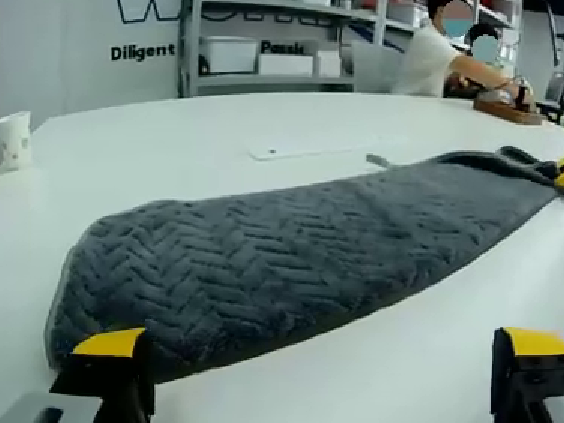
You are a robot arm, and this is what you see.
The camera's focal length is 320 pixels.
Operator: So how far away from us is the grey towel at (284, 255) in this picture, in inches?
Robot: 9.1in, roughly.
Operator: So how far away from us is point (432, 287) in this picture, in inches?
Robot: 8.3in, roughly.
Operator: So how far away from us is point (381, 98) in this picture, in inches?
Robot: 43.9in, roughly.
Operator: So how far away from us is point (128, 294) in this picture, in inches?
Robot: 7.0in, roughly.
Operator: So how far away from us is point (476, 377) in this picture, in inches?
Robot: 5.4in, roughly.
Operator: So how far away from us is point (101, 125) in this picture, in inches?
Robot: 24.9in, roughly.
